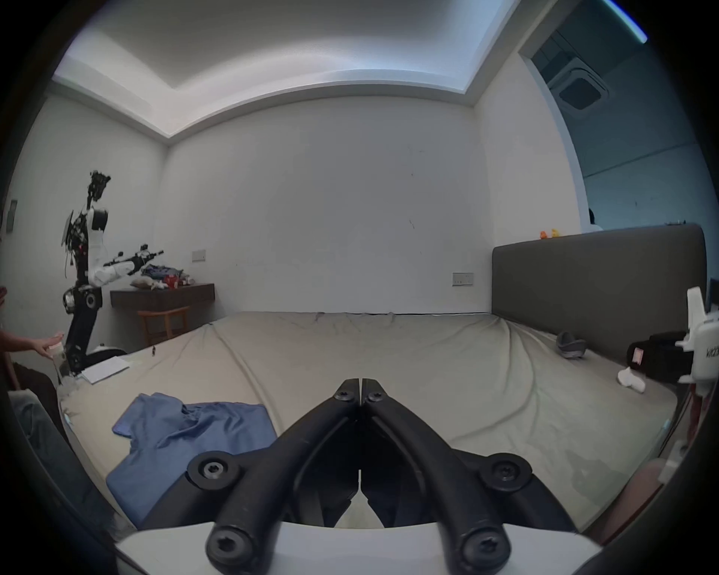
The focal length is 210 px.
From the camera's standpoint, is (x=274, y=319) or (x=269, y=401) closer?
(x=269, y=401)

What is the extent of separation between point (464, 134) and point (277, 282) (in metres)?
1.983

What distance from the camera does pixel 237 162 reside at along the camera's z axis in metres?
1.451

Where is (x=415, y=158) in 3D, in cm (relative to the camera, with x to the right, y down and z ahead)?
(43.1, -101.0, 142.2)

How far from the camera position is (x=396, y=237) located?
58.43 inches

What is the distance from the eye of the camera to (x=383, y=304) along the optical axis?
1525mm

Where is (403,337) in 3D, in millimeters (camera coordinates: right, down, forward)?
(208, 236, 994)

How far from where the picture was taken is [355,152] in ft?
4.708

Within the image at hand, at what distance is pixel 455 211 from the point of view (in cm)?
144.5

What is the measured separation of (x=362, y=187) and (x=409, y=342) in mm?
1142

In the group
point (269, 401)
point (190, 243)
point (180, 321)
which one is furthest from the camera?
point (190, 243)

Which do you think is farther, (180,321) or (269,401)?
(180,321)

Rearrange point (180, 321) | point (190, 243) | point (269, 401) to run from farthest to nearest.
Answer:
point (190, 243)
point (180, 321)
point (269, 401)

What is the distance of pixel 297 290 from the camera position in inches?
60.48

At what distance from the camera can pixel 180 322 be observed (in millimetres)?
1301

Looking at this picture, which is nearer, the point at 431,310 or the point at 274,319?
the point at 274,319

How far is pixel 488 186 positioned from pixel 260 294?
6.653 ft

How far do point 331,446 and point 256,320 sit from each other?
55.94 inches

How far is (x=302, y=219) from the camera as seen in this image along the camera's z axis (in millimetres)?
1489

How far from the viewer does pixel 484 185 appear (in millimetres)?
1405

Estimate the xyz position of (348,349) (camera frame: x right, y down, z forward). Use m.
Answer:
(-0.046, 0.250, 0.859)

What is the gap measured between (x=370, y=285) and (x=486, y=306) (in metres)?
0.935

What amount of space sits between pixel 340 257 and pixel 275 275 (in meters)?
0.513
